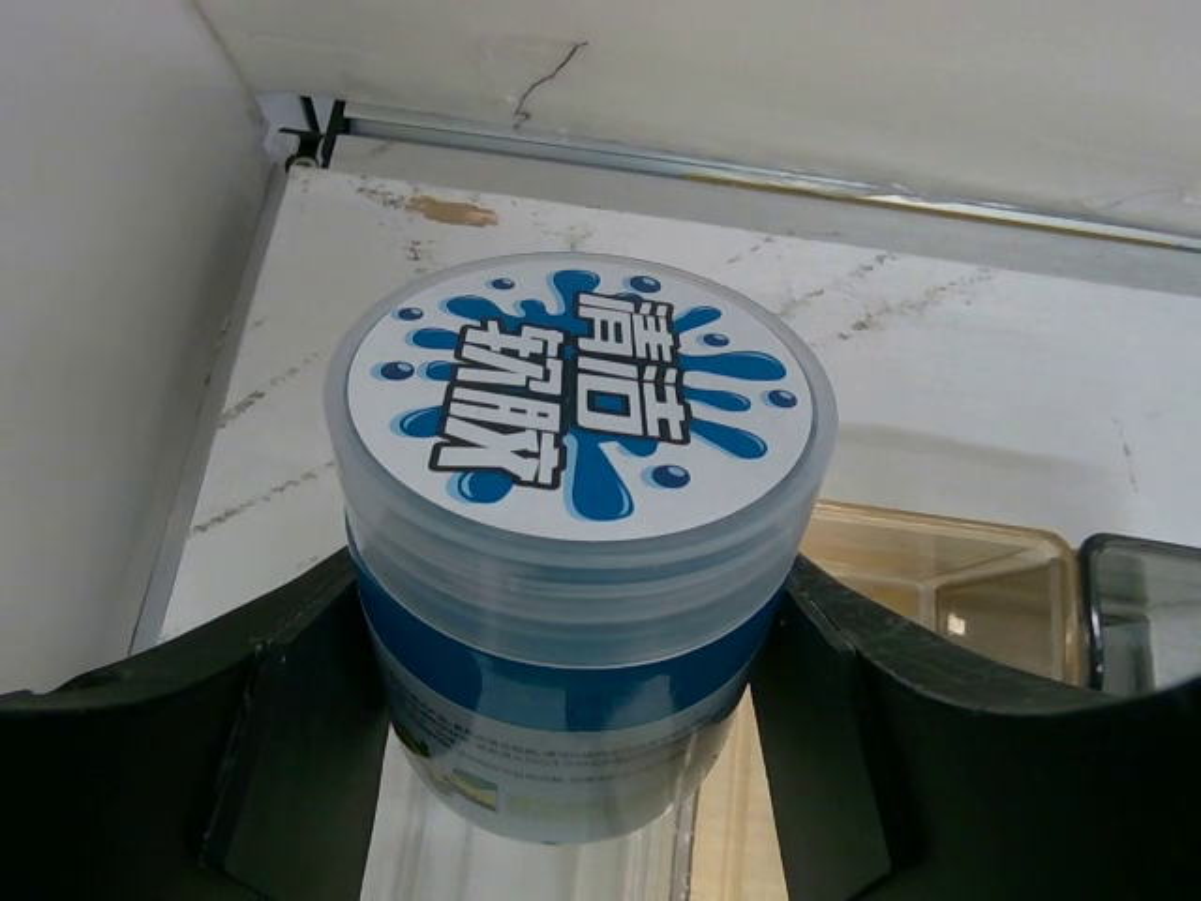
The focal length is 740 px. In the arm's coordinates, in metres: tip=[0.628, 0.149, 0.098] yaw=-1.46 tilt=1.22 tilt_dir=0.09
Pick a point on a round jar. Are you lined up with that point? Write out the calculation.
Round jar: pixel (586, 442)
Going straight down, the gripper lands at: (576, 541)
Gap right in the image ≈ 0.000 m
Gap up in the image ≈ -0.002 m
Image right, in the arm's axes = (cos(yaw), sin(yaw)) = (cos(-1.46), sin(-1.46)) = (0.111, -0.994)
Image up, in the arm's axes = (-sin(yaw), cos(yaw)) = (0.994, 0.111)
Move = gap right × image right + gap up × image up = 0.000 × (0.111, -0.994) + (-0.002) × (0.994, 0.111) = (-0.002, 0.000) m
Target = tip + move = (0.628, 0.149) + (-0.002, 0.000) = (0.626, 0.149) m
Length of the move = √((-0.002)² + 0.000²) = 0.002 m
Lined up (within 0.02 m)? 0.002 < 0.02, so yes
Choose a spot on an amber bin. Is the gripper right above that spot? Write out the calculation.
Amber bin: pixel (989, 586)
Going straight down, the gripper lands at: (576, 541)
Gap right in the image ≈ 0.110 m
Gap up in the image ≈ -0.002 m
Image right, in the arm's axes = (cos(yaw), sin(yaw)) = (cos(-1.46), sin(-1.46)) = (0.111, -0.994)
Image up, in the arm's axes = (-sin(yaw), cos(yaw)) = (0.994, 0.111)
Move = gap right × image right + gap up × image up = 0.110 × (0.111, -0.994) + (-0.002) × (0.994, 0.111) = (0.010, -0.110) m
Target = tip + move = (0.628, 0.149) + (0.010, -0.110) = (0.638, 0.039) m
Length of the move = √(0.010² + (-0.110)²) = 0.110 m
Lined up (within 0.02 m)? 0.110 ≥ 0.02, so no
